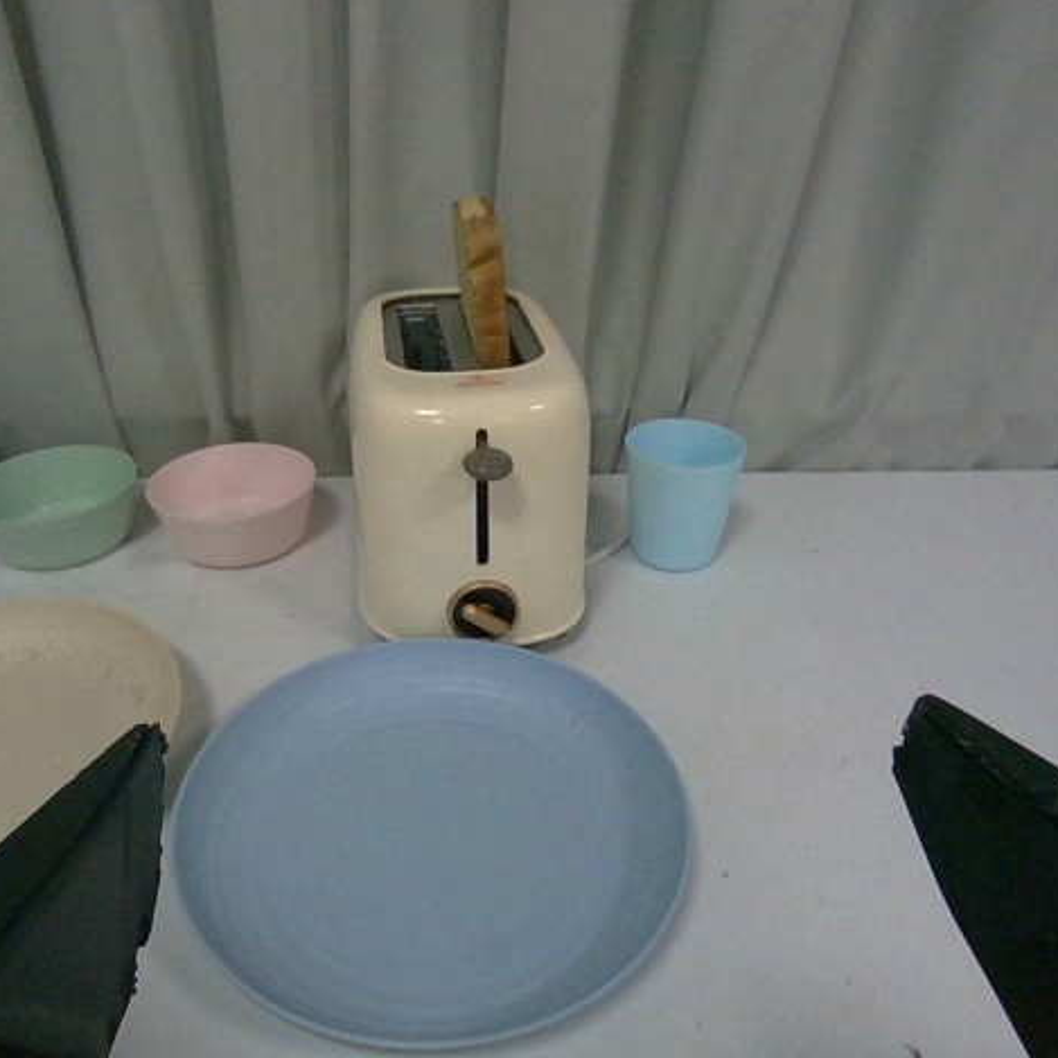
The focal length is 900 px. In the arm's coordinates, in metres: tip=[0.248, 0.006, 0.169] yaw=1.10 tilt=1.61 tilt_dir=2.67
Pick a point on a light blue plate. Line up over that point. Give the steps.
Light blue plate: pixel (434, 831)
Spot straight below the gripper: below the image
Gap right in the image ≈ -0.011 m
Gap up in the image ≈ 0.220 m
Image right, in the arm's axes = (cos(yaw), sin(yaw)) = (cos(1.10), sin(1.10)) = (0.454, 0.891)
Image up, in the arm's axes = (-sin(yaw), cos(yaw)) = (-0.891, 0.454)
Move = gap right * image right + gap up * image up = -0.011 * (0.454, 0.891) + 0.220 * (-0.891, 0.454) = (-0.201, 0.090) m
New position = tip + move = (0.248, 0.006) + (-0.201, 0.090) = (0.047, 0.096) m
Length of the move = sqrt((-0.201)^2 + 0.090^2) = 0.220 m
Already lined up (within 0.02 m)? 0.220 >= 0.02, so no
